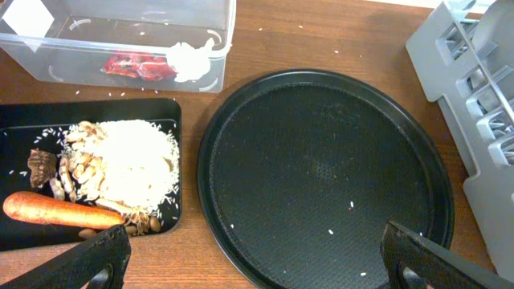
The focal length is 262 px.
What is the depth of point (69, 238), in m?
0.305
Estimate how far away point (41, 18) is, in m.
0.407
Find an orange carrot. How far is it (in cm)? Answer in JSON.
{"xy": [60, 210], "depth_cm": 29.7}
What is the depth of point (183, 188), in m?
0.350
